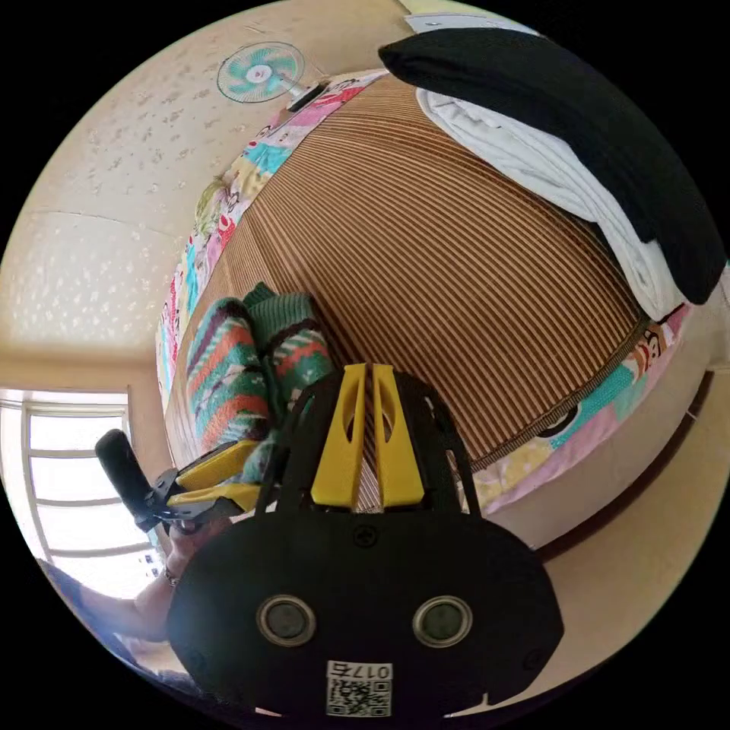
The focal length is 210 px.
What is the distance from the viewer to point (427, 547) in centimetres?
4.1

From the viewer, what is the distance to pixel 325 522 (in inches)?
1.87

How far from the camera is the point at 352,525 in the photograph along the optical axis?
0.05 meters
